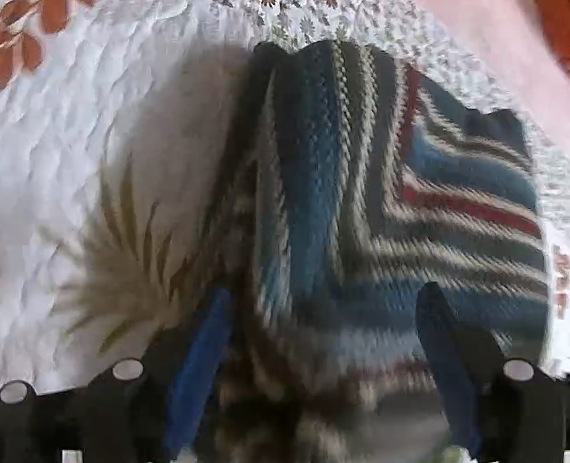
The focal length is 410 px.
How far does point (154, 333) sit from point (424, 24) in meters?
0.372

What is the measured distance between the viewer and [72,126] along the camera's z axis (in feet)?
0.587

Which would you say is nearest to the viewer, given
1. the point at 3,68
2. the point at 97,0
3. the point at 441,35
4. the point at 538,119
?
the point at 3,68

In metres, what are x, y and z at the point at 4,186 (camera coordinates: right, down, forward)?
(-0.132, -0.017, 0.157)

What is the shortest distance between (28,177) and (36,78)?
0.052 meters

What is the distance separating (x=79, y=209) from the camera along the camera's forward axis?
17.8 centimetres

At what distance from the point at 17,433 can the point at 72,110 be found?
16.3 cm

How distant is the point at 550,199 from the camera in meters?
0.453

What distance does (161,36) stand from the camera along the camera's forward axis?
210 mm

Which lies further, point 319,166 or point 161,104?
point 161,104

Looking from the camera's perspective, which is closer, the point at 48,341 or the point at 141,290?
the point at 48,341

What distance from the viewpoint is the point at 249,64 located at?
234mm

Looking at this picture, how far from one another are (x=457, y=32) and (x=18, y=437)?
505 mm

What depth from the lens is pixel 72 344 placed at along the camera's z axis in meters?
0.166

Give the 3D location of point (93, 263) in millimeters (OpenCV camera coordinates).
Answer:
(-91, 16, 178)

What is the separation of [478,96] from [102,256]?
0.392m

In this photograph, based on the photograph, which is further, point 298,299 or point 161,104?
point 161,104

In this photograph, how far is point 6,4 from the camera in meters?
0.158

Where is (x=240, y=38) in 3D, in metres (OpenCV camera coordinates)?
(-0.030, -0.122, 0.238)

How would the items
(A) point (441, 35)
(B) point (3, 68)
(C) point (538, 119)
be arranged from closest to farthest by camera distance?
(B) point (3, 68) < (A) point (441, 35) < (C) point (538, 119)

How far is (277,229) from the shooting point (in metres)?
0.174

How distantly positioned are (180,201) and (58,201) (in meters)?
0.064

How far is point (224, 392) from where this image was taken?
18.2cm
